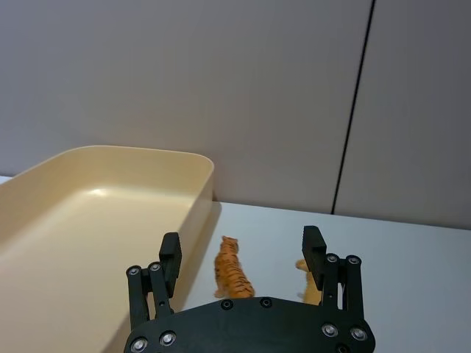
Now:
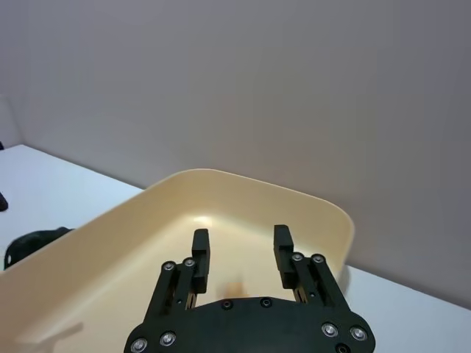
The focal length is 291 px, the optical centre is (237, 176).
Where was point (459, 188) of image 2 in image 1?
[274, 128]
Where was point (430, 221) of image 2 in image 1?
[264, 155]
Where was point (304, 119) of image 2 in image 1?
[167, 93]
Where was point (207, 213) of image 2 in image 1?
[101, 186]
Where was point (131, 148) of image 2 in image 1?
[12, 141]
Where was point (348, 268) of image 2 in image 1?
[220, 203]
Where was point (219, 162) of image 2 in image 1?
[105, 139]
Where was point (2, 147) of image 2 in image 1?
out of view
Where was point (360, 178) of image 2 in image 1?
[215, 132]
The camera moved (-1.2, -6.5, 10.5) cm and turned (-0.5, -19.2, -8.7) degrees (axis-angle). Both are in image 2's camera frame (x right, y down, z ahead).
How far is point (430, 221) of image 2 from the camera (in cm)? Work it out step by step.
In image 1: (264, 155)
Lens distortion: small
Corrected for the turn = (264, 155) rotated by (0.5, 19.2, 8.7) degrees = (373, 163)
Shift in y = 163 - 221 = -58 px
Pixels from centre = 163 - 176 = -13 px
Depth = (focal length * move down - pixels from centre * move ahead) / shift = (291 * (-6.5) - (-13) * 10.5) / (-58) = (-1891.5 - (-136.5)) / (-58) = -1755 / (-58) = 30.3 cm
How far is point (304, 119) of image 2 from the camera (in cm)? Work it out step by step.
In image 1: (167, 93)
Lens distortion: small
Corrected for the turn = (167, 93) rotated by (0.5, 19.2, 8.7) degrees = (279, 89)
Shift in y = 89 - 119 = -30 px
Pixels from centre = 89 - 176 = -87 px
Depth = (focal length * move down - pixels from centre * move ahead) / shift = (291 * (-6.5) - (-87) * 10.5) / (-30) = (-1891.5 - (-913.5)) / (-30) = -978 / (-30) = 32.6 cm
